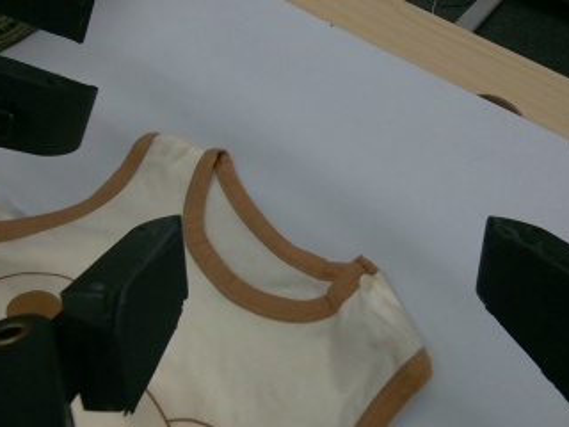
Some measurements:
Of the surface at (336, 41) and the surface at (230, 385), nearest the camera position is the surface at (230, 385).
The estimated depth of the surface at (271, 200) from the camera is 23.6 cm.
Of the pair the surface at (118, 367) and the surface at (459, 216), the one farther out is the surface at (459, 216).
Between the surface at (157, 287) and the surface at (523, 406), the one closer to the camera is the surface at (157, 287).
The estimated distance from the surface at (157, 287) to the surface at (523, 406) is 19.4 cm.
